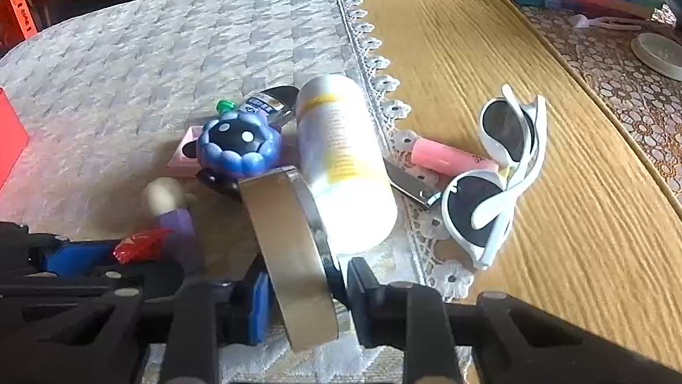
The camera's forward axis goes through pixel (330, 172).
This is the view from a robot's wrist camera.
Q: What is the 3D position of the white bottle relative to the camera, given as x, y, z in mm with axes x right, y down, z forward?
A: (14, -4, 207)
